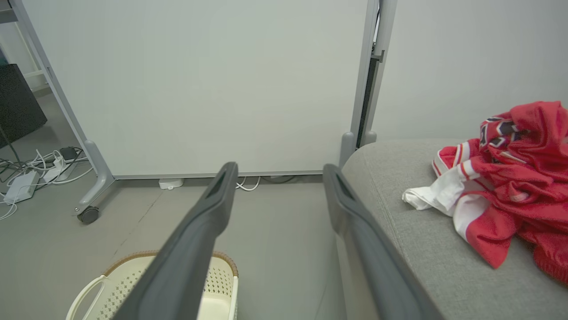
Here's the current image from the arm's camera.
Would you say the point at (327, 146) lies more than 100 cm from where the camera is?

Nope.

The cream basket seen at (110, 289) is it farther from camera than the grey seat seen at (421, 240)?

Yep.

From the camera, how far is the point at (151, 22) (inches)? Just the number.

22.8

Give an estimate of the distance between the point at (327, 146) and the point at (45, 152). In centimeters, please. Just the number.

163.8

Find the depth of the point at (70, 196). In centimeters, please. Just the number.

88.9

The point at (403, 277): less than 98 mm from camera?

Yep.

